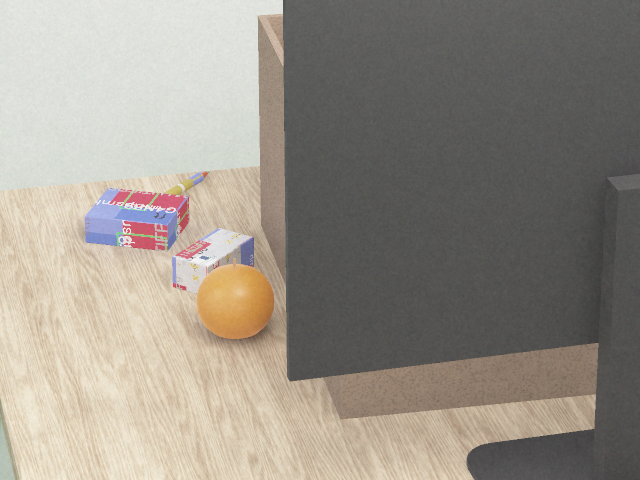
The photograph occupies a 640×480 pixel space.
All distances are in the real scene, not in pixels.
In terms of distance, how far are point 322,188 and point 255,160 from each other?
1106 mm

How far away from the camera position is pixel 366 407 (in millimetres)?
2113

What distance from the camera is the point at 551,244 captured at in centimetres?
189.0

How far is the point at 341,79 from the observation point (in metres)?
1.789

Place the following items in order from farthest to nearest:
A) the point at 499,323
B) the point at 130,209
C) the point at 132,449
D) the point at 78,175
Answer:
the point at 78,175, the point at 130,209, the point at 132,449, the point at 499,323

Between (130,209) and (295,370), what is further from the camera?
(130,209)

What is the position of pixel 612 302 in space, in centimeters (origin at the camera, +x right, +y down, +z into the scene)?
(22.2, 4.7, 189.4)

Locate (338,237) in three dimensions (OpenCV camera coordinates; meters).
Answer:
(0.014, -0.002, 1.842)

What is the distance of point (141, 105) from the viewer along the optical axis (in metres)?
2.862

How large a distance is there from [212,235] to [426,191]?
0.558 metres

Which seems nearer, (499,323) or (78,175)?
(499,323)

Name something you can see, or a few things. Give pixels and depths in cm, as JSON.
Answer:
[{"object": "box", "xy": [137, 219], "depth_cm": 241.3}]

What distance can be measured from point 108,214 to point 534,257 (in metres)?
0.648

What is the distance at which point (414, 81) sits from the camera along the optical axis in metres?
1.805

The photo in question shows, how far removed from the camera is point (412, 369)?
6.910ft

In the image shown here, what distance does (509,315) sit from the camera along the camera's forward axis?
1907 mm

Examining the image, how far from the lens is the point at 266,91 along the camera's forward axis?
236.1 centimetres

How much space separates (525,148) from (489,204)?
0.050 metres
